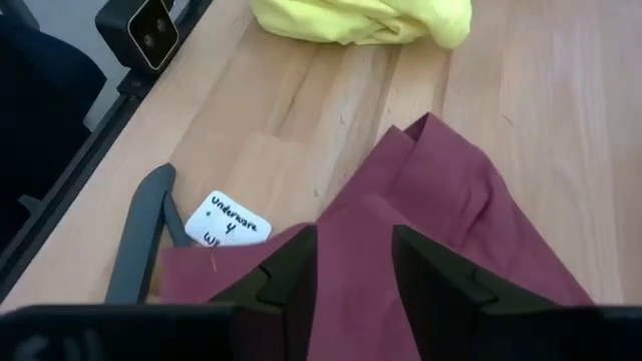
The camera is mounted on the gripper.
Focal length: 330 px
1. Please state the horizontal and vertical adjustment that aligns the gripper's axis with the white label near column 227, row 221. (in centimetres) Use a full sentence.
To line the gripper up with the white label near column 227, row 221 in its own frame, it should move 7.5 centimetres left and 4.6 centimetres down.
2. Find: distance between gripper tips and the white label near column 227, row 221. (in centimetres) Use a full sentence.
Distance from the claw tips to the white label near column 227, row 221 is estimated at 13.3 centimetres.
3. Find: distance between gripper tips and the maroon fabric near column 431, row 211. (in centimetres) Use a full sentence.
Distance from the claw tips to the maroon fabric near column 431, row 211 is estimated at 12.7 centimetres.
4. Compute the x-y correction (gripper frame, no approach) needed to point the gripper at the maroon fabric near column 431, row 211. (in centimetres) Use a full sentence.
Aligning the claw with the maroon fabric near column 431, row 211 in gripper coordinates takes 6.3 centimetres right and 4.0 centimetres down.
